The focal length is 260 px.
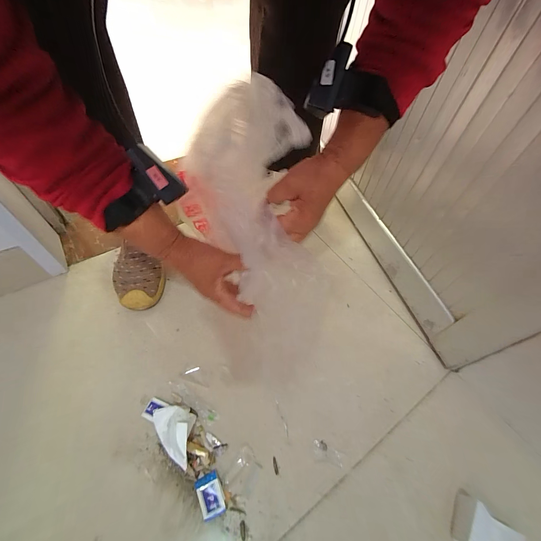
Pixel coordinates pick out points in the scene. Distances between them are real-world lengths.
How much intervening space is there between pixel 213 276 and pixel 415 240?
396 mm

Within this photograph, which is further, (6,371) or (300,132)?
(6,371)

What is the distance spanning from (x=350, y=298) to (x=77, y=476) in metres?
0.536

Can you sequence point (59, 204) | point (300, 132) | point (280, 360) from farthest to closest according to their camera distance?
1. point (280, 360)
2. point (300, 132)
3. point (59, 204)

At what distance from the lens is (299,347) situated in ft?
1.630

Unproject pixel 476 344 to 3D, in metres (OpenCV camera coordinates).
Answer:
(0.332, 0.120, 0.422)

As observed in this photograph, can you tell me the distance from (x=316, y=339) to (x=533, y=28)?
49.9 centimetres

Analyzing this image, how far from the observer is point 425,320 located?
504 mm

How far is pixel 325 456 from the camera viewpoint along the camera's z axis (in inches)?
15.52

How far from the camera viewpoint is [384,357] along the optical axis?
497 mm

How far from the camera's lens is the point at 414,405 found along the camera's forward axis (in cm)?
45.1

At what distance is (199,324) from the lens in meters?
0.503

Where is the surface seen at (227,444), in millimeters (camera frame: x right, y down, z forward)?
(-65, 264, 397)

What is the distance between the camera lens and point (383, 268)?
1.971ft

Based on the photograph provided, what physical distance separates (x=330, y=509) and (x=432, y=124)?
1.974 ft

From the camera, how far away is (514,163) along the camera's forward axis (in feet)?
1.095

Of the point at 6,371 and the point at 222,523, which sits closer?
the point at 222,523

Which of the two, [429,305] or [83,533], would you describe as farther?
[429,305]

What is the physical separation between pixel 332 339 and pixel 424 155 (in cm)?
36.9

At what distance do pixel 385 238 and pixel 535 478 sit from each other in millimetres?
450

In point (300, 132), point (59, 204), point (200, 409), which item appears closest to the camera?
point (59, 204)

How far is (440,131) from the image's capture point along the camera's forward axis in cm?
42.0

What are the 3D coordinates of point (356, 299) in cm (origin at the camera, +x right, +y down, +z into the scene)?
(18.5, 6.1, 56.4)
